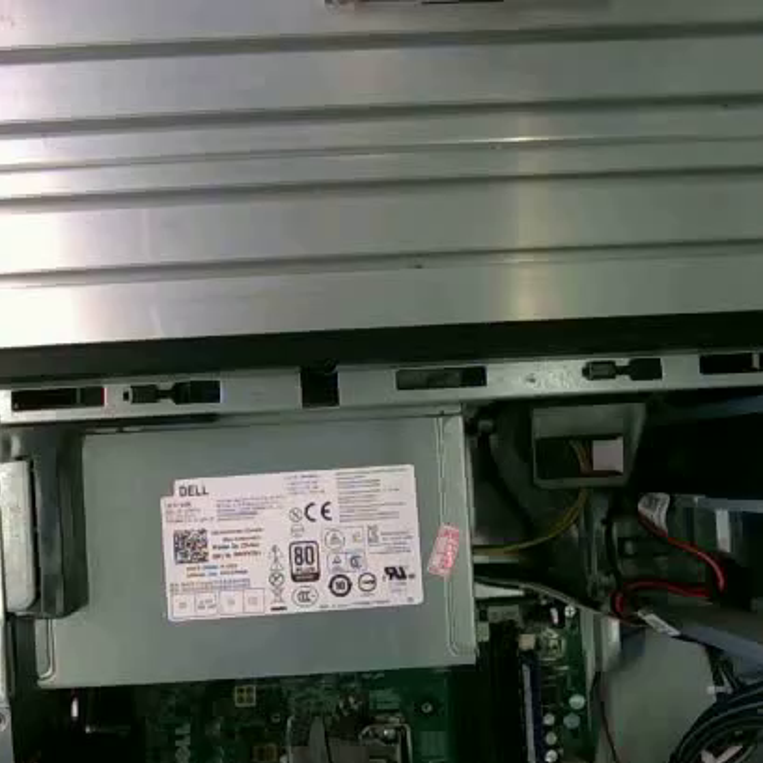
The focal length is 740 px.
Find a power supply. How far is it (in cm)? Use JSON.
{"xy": [263, 553], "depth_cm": 22.3}
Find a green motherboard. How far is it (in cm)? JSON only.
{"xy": [243, 719], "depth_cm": 35.9}
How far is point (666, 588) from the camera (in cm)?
31.3
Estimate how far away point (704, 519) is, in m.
0.329
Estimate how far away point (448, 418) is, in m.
0.225
